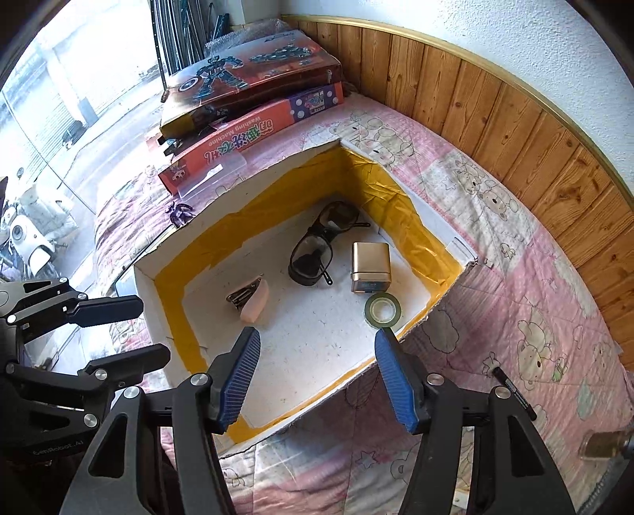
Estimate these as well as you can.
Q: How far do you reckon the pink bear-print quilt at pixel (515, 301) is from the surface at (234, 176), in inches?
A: I get 21 inches.
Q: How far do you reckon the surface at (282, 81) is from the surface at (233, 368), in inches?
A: I get 22 inches.
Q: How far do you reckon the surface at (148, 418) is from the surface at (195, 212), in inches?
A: I get 16 inches.
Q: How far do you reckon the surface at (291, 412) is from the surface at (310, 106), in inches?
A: I get 23 inches.
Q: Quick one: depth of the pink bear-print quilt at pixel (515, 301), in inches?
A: 11 inches or so.
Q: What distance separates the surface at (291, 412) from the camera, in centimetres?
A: Estimated at 25 centimetres.
